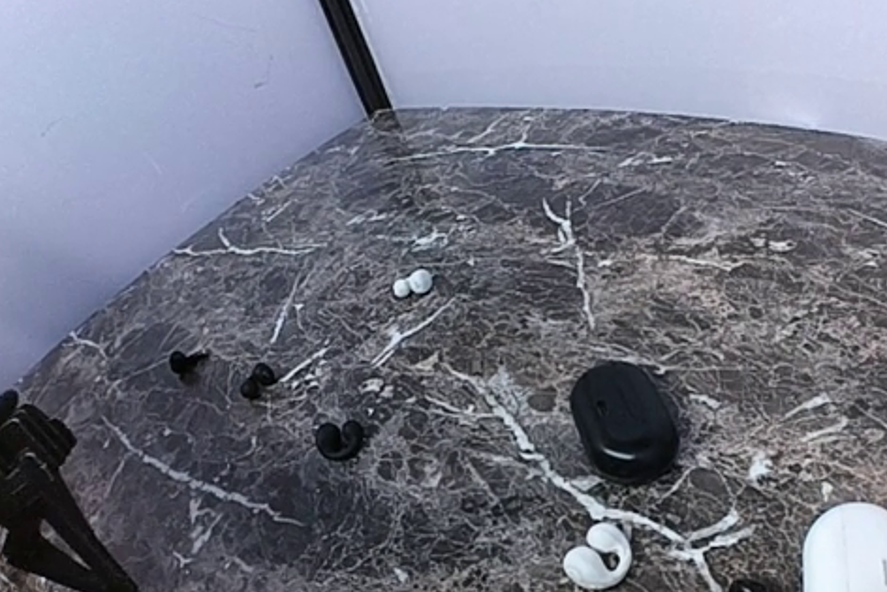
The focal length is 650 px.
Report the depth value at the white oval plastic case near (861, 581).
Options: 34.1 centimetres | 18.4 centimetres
18.4 centimetres
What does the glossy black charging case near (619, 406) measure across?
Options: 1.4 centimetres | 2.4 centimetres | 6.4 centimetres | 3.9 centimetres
3.9 centimetres
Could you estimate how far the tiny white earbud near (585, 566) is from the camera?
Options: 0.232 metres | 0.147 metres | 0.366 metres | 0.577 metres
0.232 metres
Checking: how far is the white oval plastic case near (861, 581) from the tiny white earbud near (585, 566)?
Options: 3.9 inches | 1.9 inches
3.9 inches
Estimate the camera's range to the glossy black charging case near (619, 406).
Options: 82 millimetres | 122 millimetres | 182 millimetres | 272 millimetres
272 millimetres
